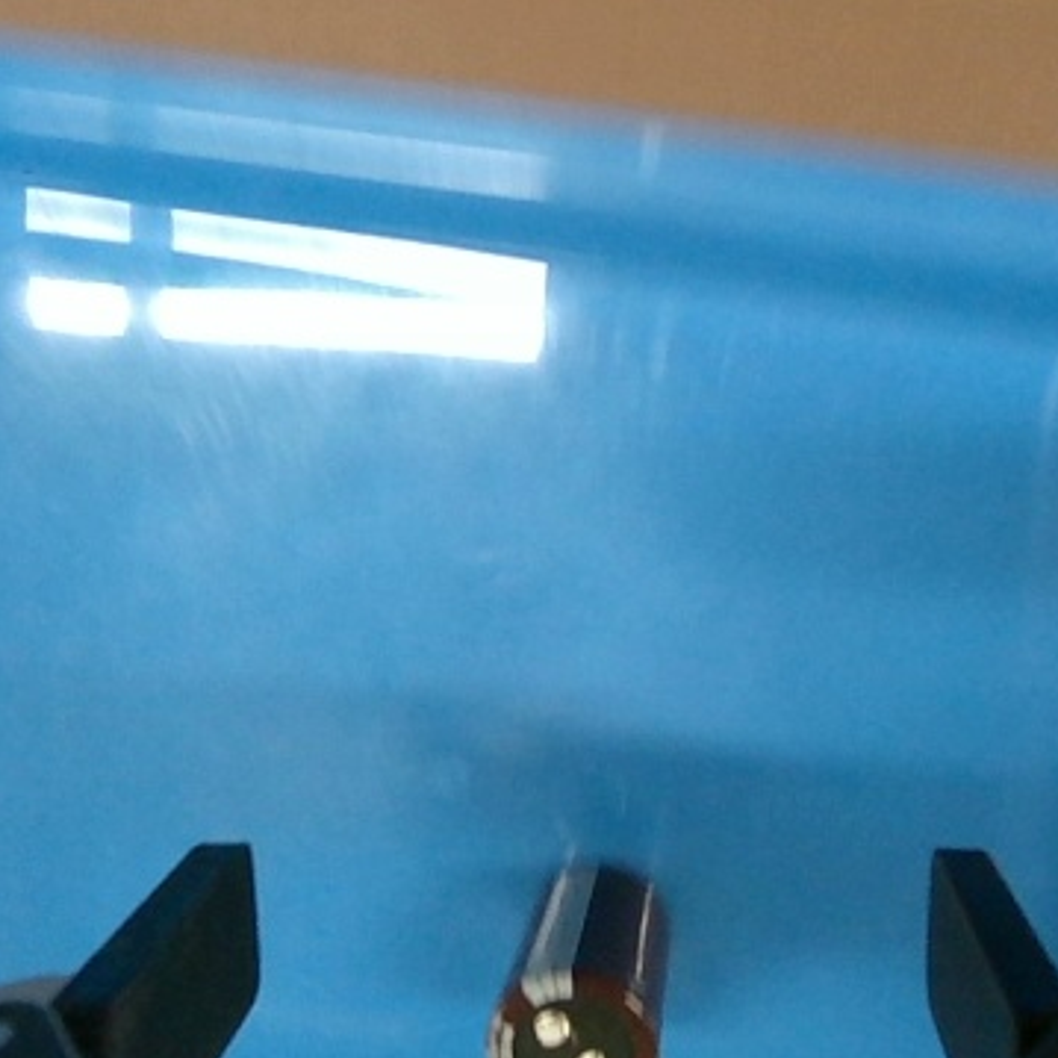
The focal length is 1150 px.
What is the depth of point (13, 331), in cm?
24.0
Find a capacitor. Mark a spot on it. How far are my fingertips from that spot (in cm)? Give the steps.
Where the fingertips would meet: at (592, 913), depth ≈ 16.4 cm
Capacitor: at (582, 1003), depth ≈ 19.5 cm
Forward = object depth - fingertip depth = 19.5 - 16.4 = 3.1 cm
Right of the fingertips ≈ -0.4 cm
Down from the fingertips ≈ 2.7 cm
Straight-line distance = √(forward² + right² + down²) = √(3.1² + (-0.4)² + 2.7²) = 4.1 cm
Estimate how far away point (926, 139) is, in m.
0.230
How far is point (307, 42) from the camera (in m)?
0.234
